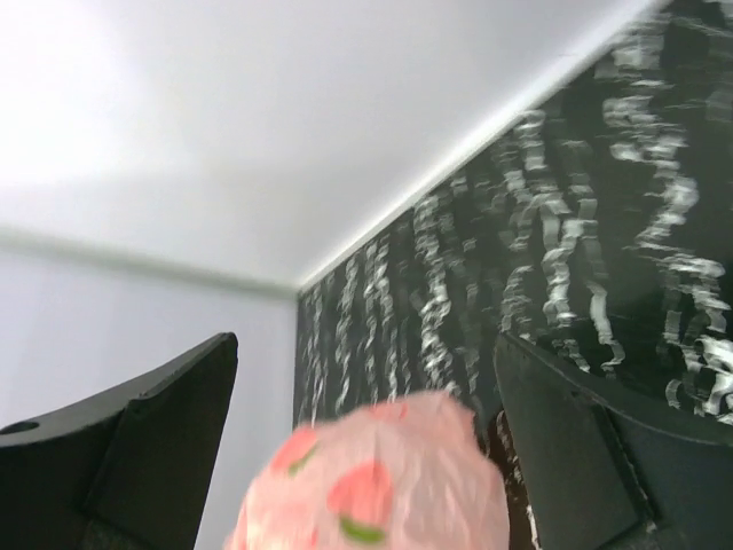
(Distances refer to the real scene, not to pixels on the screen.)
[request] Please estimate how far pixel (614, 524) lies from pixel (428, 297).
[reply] It's about 23.3 in.
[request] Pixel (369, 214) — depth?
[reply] I'd estimate 33.1 in.
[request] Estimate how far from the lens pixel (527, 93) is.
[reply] The camera is 22.3 in from pixel (527, 93).
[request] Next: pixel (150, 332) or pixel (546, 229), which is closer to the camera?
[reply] Pixel (546, 229) is nearer the lens.
